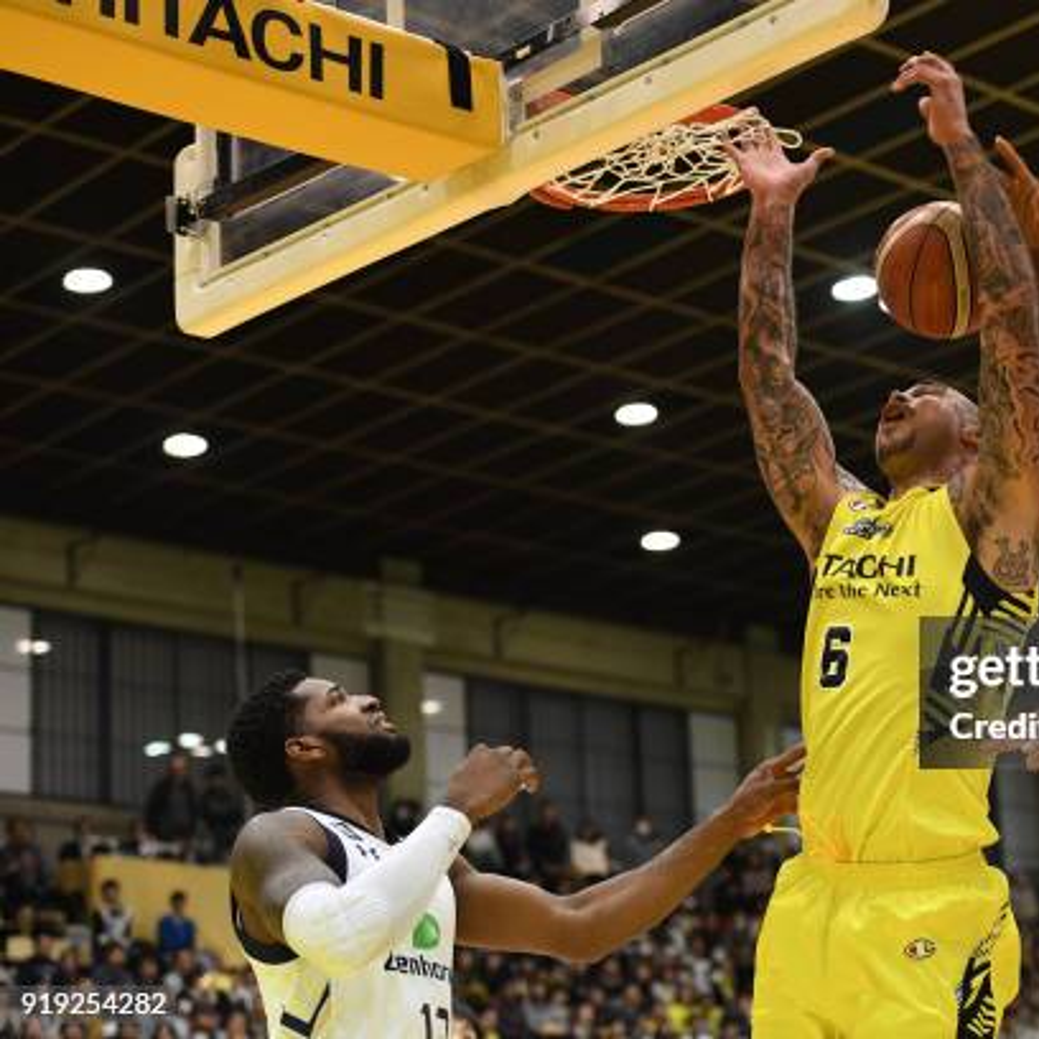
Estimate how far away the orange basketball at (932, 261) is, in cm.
655.5
